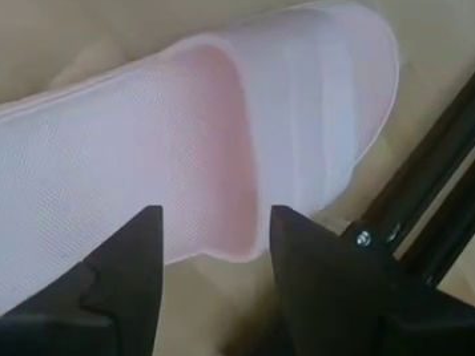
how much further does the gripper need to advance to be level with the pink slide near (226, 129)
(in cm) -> 8.3 centimeters.
